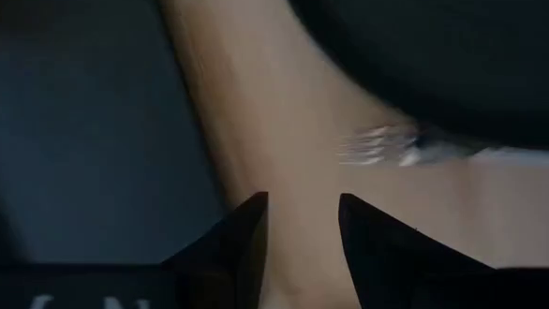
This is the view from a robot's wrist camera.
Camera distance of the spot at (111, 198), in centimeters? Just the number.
27.6
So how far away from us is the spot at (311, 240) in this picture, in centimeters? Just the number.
20.9
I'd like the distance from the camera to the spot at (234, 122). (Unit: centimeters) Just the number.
20.6
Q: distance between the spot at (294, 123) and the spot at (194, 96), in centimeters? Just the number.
7.5
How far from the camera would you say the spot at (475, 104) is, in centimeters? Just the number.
14.7
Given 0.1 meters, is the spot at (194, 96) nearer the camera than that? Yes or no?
No.
